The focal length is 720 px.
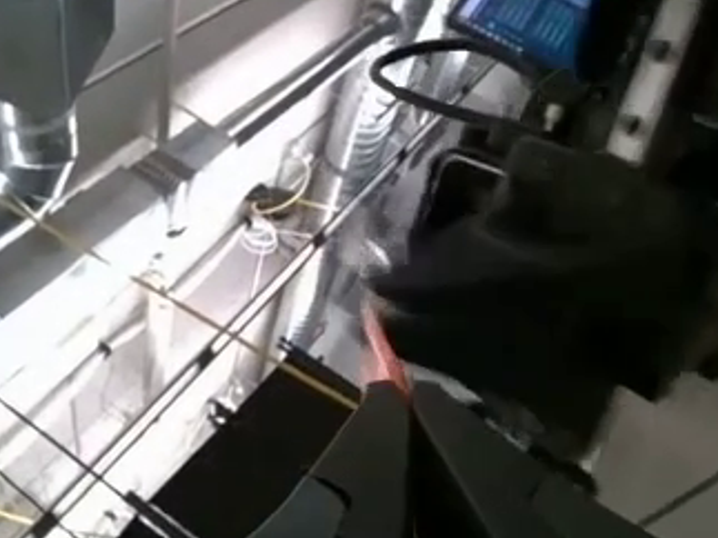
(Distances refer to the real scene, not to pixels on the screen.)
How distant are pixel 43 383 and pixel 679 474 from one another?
3.168 m

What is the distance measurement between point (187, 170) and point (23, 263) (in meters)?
0.965

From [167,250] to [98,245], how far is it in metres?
0.610

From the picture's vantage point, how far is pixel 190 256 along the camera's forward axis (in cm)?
404.5

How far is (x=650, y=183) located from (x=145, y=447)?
4.150 m

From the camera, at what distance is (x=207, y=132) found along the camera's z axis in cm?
378.5

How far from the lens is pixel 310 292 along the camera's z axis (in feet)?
16.550

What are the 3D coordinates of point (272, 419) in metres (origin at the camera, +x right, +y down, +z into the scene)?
(-0.297, 0.511, 2.439)

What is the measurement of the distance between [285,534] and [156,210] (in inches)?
138.90

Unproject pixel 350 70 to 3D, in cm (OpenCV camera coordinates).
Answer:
(-6.2, -129.0, 469.0)

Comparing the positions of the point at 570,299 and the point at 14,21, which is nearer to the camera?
the point at 570,299

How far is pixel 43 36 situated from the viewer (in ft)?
6.560

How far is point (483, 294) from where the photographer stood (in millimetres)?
176

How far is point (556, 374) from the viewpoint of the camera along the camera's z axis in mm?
188

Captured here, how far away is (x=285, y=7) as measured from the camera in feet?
13.070

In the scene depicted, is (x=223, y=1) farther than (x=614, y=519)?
Yes

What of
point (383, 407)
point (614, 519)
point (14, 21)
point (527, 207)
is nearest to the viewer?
point (614, 519)

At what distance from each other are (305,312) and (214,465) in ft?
9.149

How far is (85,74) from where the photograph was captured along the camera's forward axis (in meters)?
2.233

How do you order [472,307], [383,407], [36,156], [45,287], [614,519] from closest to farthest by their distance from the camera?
[614,519], [383,407], [472,307], [36,156], [45,287]

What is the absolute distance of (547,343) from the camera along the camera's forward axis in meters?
0.186

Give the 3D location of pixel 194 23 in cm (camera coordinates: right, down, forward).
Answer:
(-78.7, -117.3, 341.8)

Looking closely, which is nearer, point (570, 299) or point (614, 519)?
point (614, 519)
